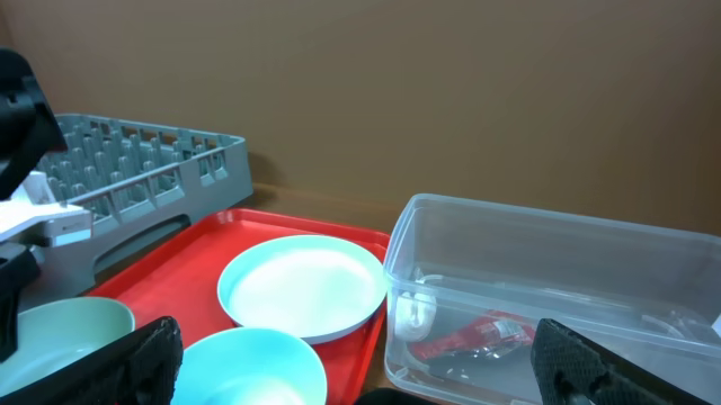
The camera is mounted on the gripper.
What advance is still needed to bring the fingertips level with the blue bowl near <249, 366> in centimeters? approx. 14.0cm
How far left or right should I steer the arm to line up with the blue bowl near <249, 366> in centimeters? 8.8cm to the left
